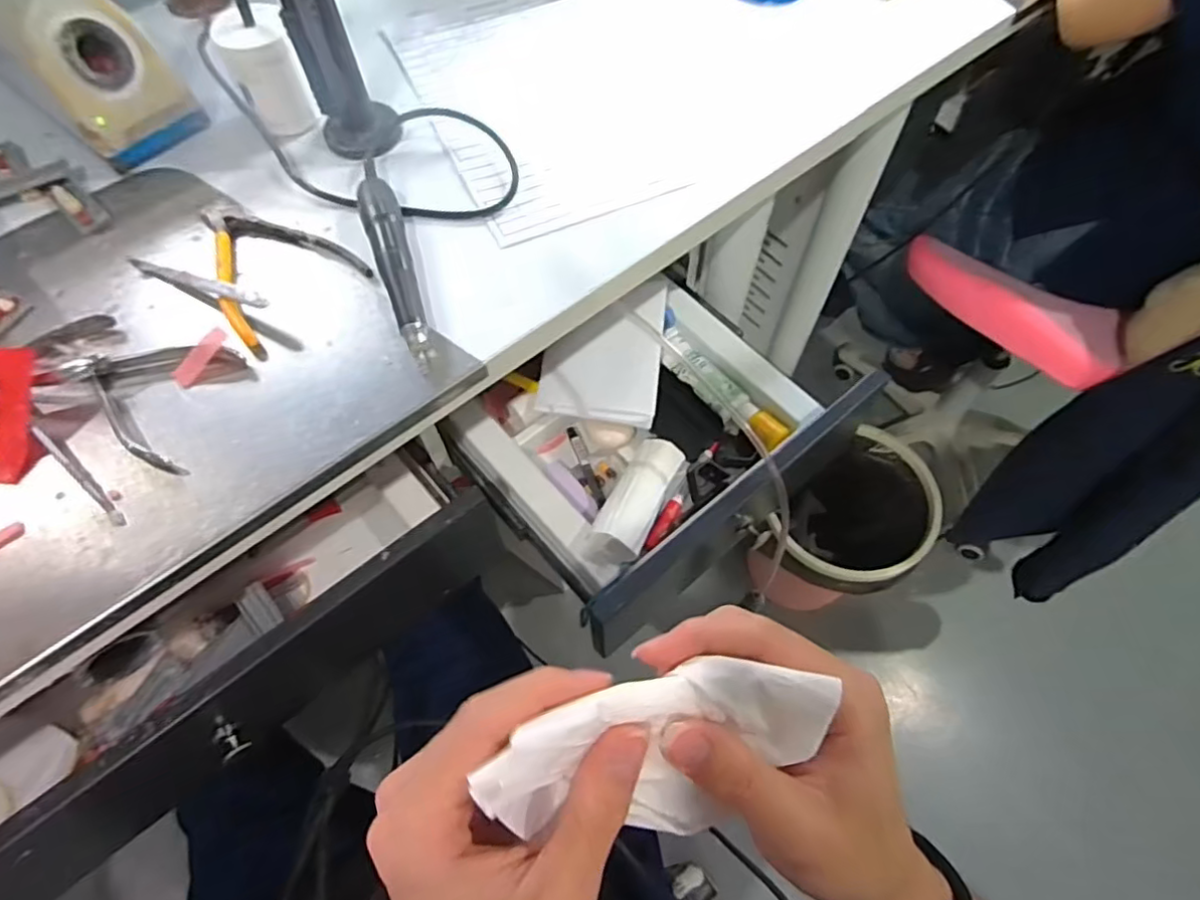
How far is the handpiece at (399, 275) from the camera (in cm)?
42.7
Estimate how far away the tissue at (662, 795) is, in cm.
20.7
